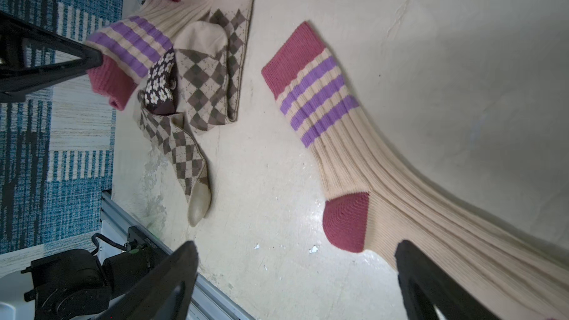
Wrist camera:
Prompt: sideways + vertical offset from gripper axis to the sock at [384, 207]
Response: right 2.9 in, down 1.6 in

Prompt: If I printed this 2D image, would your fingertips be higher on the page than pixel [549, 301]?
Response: yep

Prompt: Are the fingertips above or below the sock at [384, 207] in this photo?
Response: below

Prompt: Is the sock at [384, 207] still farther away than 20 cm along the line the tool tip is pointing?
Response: nope

